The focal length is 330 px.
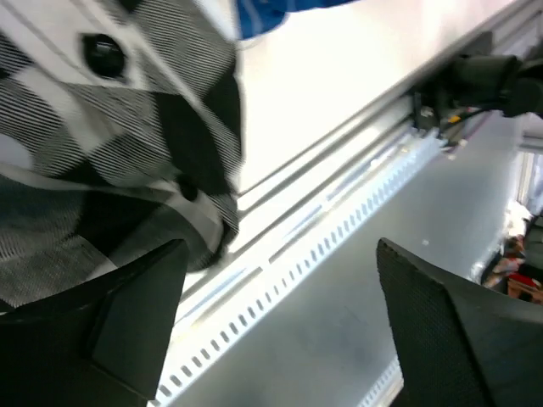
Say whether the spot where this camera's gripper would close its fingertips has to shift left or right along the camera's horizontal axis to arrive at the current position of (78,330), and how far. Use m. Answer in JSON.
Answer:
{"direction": "left", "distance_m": 0.044}

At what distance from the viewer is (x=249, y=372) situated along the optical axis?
0.342 metres

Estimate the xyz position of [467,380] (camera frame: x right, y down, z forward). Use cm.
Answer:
(4.4, 4.0, 7.5)

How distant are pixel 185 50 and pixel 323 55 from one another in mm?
195

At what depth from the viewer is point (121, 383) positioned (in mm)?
91

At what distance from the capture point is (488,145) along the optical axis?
1.929 feet

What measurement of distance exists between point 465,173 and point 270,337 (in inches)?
16.97

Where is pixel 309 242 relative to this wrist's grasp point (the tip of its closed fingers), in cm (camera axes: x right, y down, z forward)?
(3.4, 2.0, 19.5)

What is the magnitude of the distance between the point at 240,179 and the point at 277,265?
4.05 inches

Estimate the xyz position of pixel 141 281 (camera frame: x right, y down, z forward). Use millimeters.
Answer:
(-42, 24, 103)

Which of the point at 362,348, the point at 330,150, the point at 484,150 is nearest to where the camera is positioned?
the point at 330,150

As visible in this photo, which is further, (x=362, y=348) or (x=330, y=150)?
(x=362, y=348)

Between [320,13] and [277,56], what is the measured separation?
56mm

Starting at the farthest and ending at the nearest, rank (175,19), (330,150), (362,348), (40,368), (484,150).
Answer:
1. (484,150)
2. (362,348)
3. (330,150)
4. (175,19)
5. (40,368)

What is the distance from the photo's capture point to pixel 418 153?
17.21 inches

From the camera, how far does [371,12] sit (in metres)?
0.308

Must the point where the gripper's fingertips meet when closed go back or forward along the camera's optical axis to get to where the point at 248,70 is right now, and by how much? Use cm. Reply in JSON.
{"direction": "forward", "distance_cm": 9.5}

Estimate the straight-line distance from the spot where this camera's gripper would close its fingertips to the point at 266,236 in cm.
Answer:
15.5

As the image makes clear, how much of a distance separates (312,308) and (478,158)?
41.9 centimetres

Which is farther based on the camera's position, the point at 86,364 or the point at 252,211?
the point at 252,211

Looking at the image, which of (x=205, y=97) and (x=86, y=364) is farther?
(x=205, y=97)

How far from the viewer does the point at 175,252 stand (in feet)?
0.439

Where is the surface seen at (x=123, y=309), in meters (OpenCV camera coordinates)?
(-0.043, 0.030, 0.092)

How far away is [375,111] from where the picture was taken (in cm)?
35.5

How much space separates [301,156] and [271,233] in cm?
7.6

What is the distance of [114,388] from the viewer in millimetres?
88

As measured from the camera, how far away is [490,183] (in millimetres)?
656
